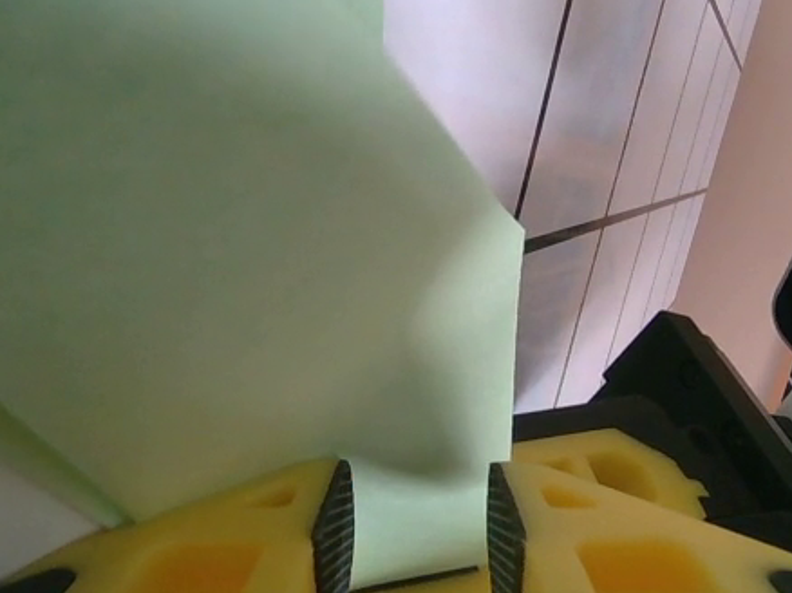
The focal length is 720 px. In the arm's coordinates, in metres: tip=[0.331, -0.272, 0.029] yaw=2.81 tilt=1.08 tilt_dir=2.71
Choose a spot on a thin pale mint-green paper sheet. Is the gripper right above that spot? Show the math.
Thin pale mint-green paper sheet: pixel (145, 183)
Spot straight below the gripper: (373, 472)
Offset right in the picture: about -0.018 m
Offset up in the picture: about 0.050 m
Picture right, in the arm's axes = (cos(yaw), sin(yaw)) = (cos(2.81), sin(2.81)) = (-0.946, 0.326)
Picture up, in the arm's axes = (-sin(yaw), cos(yaw)) = (-0.326, -0.946)
Move = offset right * picture right + offset up * picture up = -0.018 * (-0.946, 0.326) + 0.050 * (-0.326, -0.946) = (0.001, -0.053) m
New position = tip + move = (0.331, -0.272) + (0.001, -0.053) = (0.332, -0.325) m
Length of the move = sqrt(0.001^2 + (-0.053)^2) = 0.053 m
Lined up (within 0.02 m)? 0.053 >= 0.02, so no
